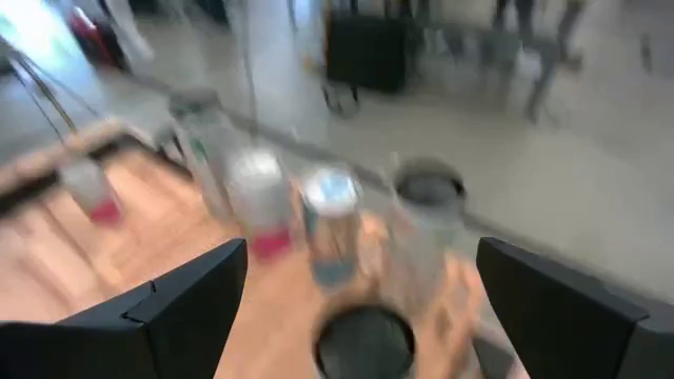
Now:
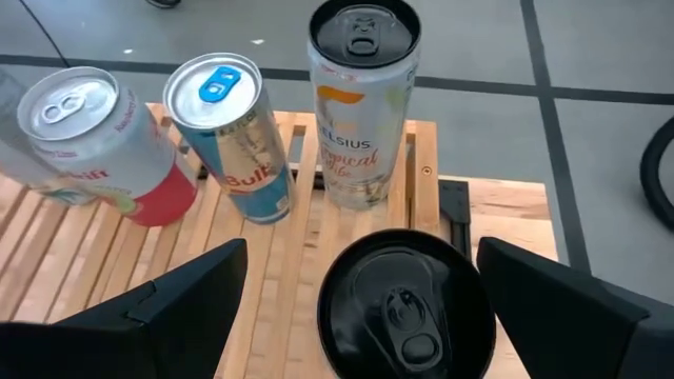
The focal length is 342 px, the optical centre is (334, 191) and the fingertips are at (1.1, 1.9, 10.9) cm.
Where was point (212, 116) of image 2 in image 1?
[322, 205]
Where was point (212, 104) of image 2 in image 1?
[325, 197]
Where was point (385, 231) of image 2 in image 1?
[379, 304]
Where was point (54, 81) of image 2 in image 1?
[251, 151]
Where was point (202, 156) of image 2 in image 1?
[306, 226]
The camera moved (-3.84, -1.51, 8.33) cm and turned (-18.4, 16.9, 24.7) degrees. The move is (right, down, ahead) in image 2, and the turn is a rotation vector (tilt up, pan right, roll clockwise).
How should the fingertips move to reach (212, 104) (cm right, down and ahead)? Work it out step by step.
In image 1: (325, 197)
Lens distortion: small, but the parallax is too slight for a reliable depth
Estimated depth ≈ 17.4 cm
Right of the camera = (x - centre x) · depth / focal length = (212 - 334) · 17.4 / 342 = -6.2 cm
Down from the camera = (y - centre y) · depth / focal length = (104 - 191) · 17.4 / 342 = -4.4 cm
From the fingertips = (right, down, depth) - fingertips = (-6.2, -4.4, 17.4) - (1.1, 1.9, 10.9) = (-7.3, -6.3, 6.5) cm
If I closed now, would that point be between the fingertips? no
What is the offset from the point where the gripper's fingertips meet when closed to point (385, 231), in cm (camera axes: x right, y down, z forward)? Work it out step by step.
In image 1: (379, 304)
Lens distortion: small
Corrected for the turn = (379, 304) rotated by (18.4, -16.9, -24.7) degrees = (298, 186)
Shift in x = 298 - 385 = -87 px
Pixels from centre = 298 - 334 = -36 px
Depth = (focal length · move right - pixels from centre · move ahead) / shift = (342 · (-3.84) - (-36) · 8.33) / (-87) = (-1313.28 - (-299.88)) / (-87) = -1013.4 / (-87) = 11.6 cm
Right of the camera = (x - centre x) · depth / focal length = (385 - 334) · 11.6 / 342 = 1.7 cm
Down from the camera = (y - centre y) · depth / focal length = (231 - 191) · 11.6 / 342 = 1.4 cm
From the fingertips = (right, down, depth) - fingertips = (1.7, 1.4, 11.6) - (1.1, 1.9, 10.9) = (0.6, -0.5, 0.7) cm
If I closed now, would that point be between the fingertips? maybe
